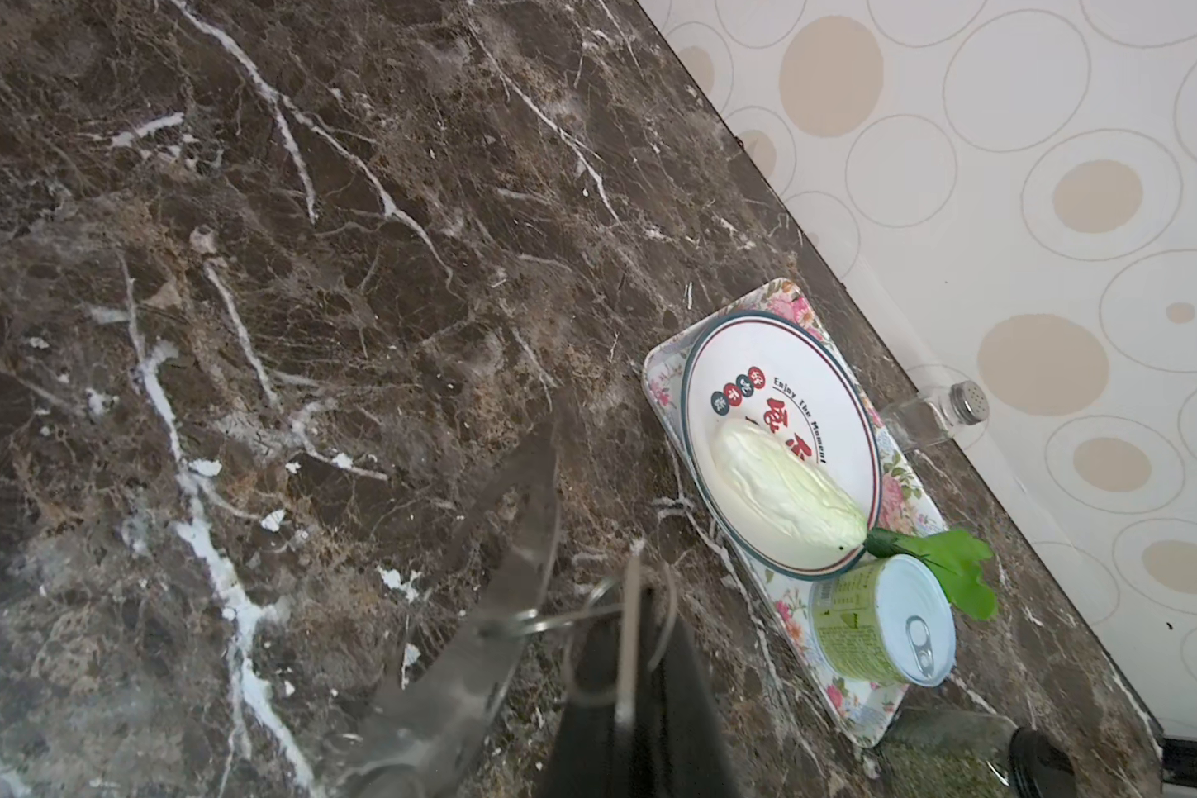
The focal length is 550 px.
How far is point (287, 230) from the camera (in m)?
0.329
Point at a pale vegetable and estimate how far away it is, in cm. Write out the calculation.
Position in the image: (786, 491)
Endpoints: (712, 439), (860, 544)
Apparent size = √((860 − 712)² + (544 − 439)²) = 181 px
Actual size ≈ 12.6 cm
Depth = focal length × actual size / apparent size = 550 × 12.6 / 181 = 38.3 cm
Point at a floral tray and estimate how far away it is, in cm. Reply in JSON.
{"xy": [863, 704], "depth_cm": 39.7}
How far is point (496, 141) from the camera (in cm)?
43.2
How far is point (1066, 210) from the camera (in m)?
0.475
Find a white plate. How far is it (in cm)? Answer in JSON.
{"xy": [764, 373], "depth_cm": 46.6}
